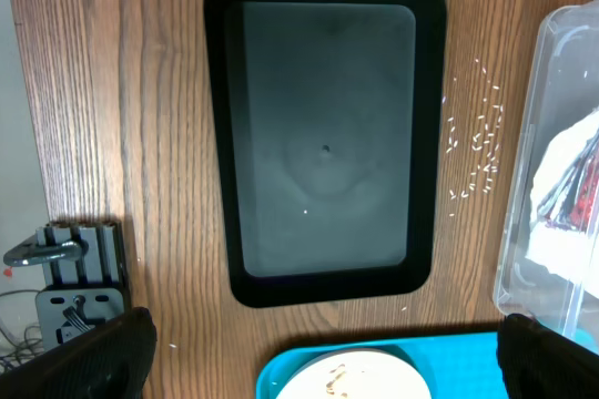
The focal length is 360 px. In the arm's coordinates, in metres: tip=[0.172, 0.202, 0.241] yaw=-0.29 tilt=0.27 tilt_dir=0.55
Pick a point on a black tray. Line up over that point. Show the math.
Black tray: at (325, 67)
Going straight down, the gripper lands at: (279, 169)
Gap right in the image ≈ 0.042 m
Gap up in the image ≈ 0.091 m
Image right, in the arm's axes = (cos(yaw), sin(yaw)) = (cos(-0.29), sin(-0.29)) = (0.958, -0.286)
Image up, in the arm's axes = (-sin(yaw), cos(yaw)) = (0.286, 0.958)
Move = gap right × image right + gap up × image up = 0.042 × (0.958, -0.286) + 0.091 × (0.286, 0.958) = (0.066, 0.075) m
New position = tip + move = (0.172, 0.202) + (0.066, 0.075) = (0.238, 0.277) m
Distance to move = √(0.066² + 0.075²) = 0.100 m
Lined up before the move (within 0.02 m)? 0.100 ≥ 0.02, so no
